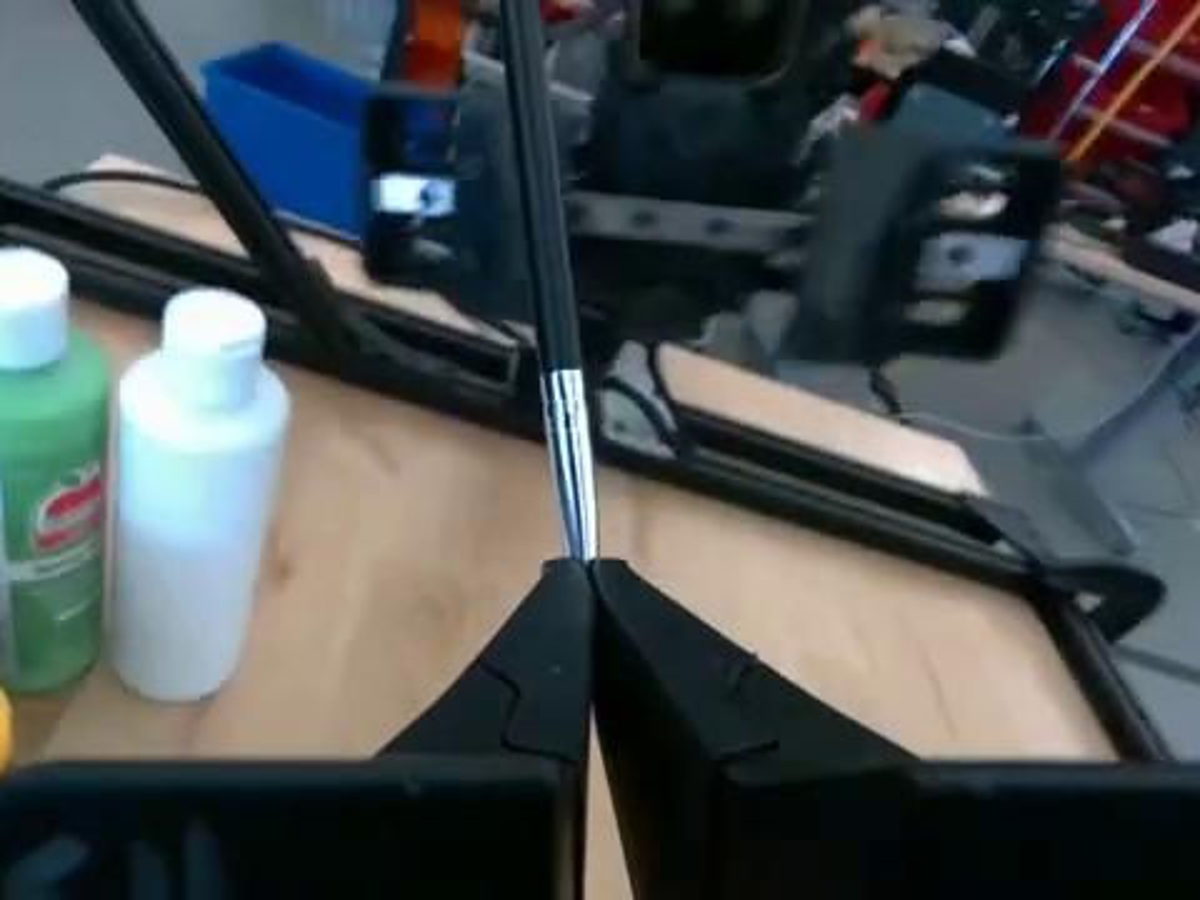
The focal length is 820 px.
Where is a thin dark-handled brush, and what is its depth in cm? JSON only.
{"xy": [546, 298], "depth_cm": 11.7}
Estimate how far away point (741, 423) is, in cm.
56.9
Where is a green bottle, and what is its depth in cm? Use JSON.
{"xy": [16, 463], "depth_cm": 22.3}
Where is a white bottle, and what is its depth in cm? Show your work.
Position in the image: (201, 488)
Endpoints: (111, 481), (271, 509)
Apparent size = √((271 − 111)² + (509 − 481)²) = 162 px
Physical size ≈ 4.8 cm
Depth = focal length × physical size ÷ apparent size = 820 × 4.8 ÷ 162 = 24.3 cm
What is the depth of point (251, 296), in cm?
49.7
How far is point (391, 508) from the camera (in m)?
0.425
